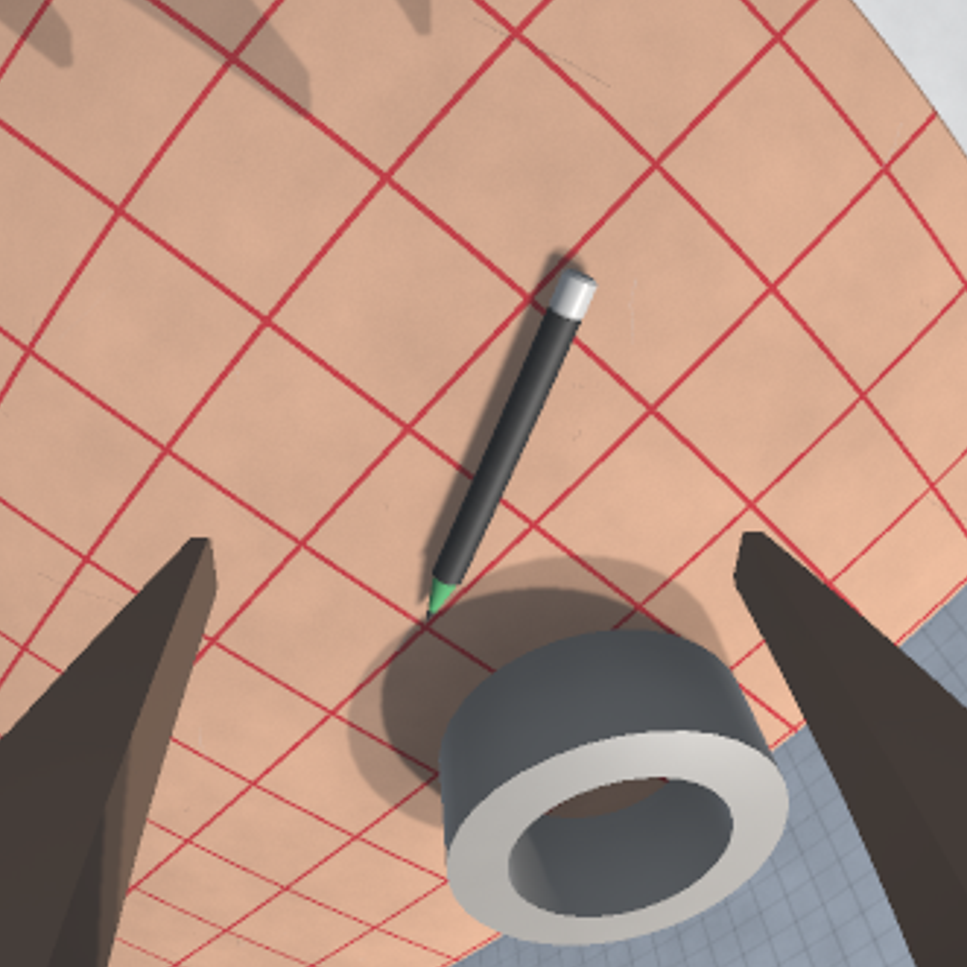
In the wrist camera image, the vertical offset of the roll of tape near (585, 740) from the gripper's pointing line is 10.2 cm down.
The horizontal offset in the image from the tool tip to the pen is 1.7 cm to the right.
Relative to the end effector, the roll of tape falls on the right.
